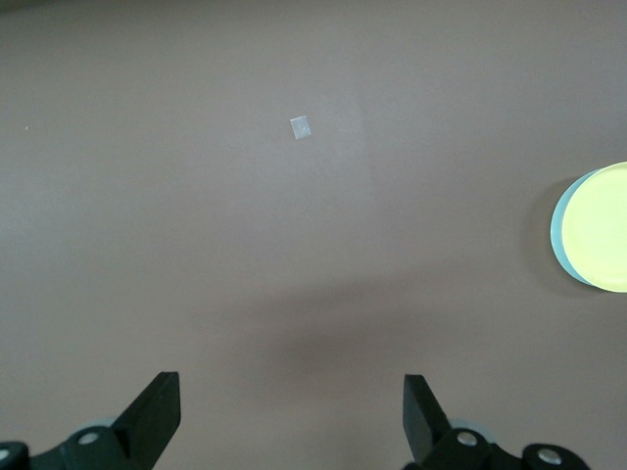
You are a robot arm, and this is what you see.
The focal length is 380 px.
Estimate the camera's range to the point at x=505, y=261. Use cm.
~57.2 centimetres
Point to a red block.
Not in the image
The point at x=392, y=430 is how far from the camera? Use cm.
~60.6 centimetres
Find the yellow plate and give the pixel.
x=600, y=227
